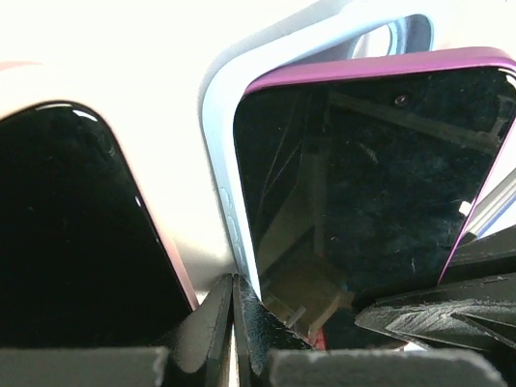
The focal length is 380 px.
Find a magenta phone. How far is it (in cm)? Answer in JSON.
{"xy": [367, 155], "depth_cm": 10.7}
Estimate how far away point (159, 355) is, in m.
0.034
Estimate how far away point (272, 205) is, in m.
0.115
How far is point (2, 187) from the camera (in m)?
0.064
